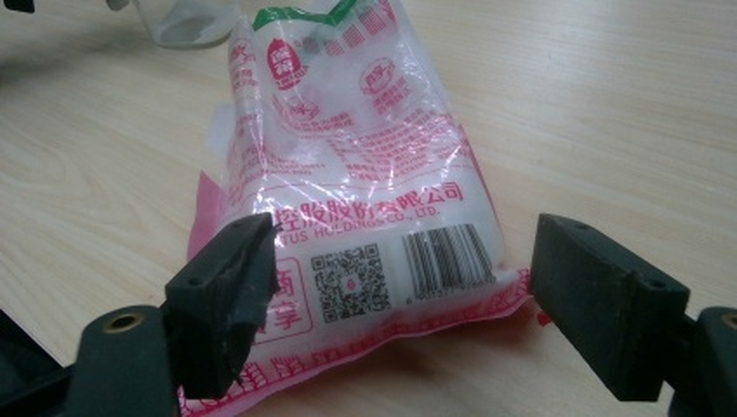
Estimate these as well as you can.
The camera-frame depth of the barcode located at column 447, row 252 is 12 centimeters.
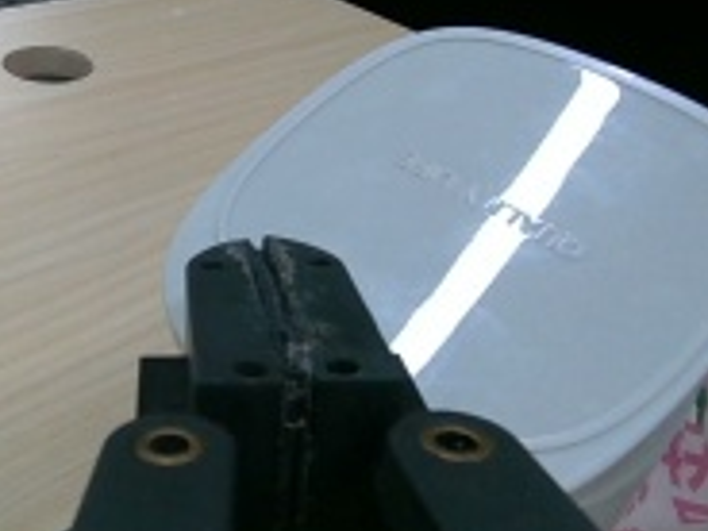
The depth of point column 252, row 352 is 8 centimeters.
